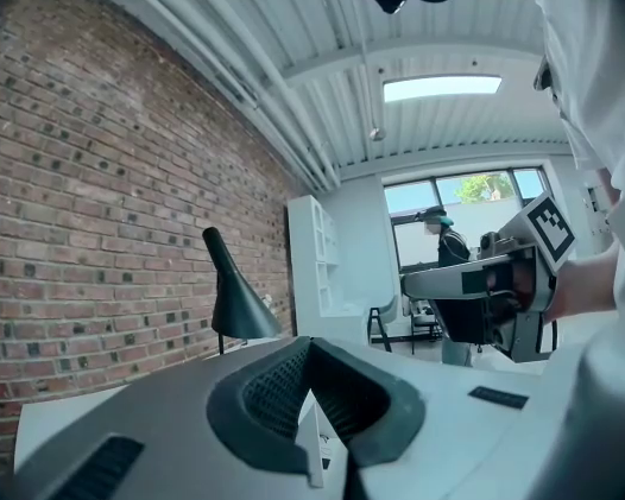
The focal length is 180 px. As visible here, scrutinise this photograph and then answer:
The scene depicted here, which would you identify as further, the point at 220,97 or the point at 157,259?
the point at 220,97

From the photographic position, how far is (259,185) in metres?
1.469

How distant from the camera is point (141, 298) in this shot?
1.745 ft

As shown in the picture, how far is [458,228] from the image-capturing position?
8.454 ft

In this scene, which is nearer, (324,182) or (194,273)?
(194,273)

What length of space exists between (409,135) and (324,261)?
7.384 feet

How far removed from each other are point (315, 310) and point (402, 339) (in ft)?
6.149

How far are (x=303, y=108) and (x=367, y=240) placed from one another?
2.016m

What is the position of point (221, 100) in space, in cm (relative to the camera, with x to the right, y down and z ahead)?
(-68.8, -115.0, 104.3)

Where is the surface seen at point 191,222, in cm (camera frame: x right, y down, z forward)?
(-61.8, -14.0, 81.3)

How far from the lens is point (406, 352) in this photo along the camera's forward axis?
2139mm

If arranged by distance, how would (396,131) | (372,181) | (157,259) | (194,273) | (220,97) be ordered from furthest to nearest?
1. (372,181)
2. (396,131)
3. (220,97)
4. (194,273)
5. (157,259)

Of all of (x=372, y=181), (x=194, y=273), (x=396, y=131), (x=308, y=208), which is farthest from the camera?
(x=372, y=181)

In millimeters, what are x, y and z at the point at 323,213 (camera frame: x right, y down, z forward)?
(134, -435, 2092)

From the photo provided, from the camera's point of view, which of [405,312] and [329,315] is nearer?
[329,315]

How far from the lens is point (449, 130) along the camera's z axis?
198.3cm

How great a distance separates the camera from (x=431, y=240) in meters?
2.776

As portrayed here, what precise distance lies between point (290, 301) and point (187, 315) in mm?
1074

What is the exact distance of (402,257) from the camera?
114.81 inches

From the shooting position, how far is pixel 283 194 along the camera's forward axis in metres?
1.892

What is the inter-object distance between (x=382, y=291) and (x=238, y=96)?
9.608ft

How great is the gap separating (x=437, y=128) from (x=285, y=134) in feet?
7.137

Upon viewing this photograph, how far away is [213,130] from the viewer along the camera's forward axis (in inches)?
38.23
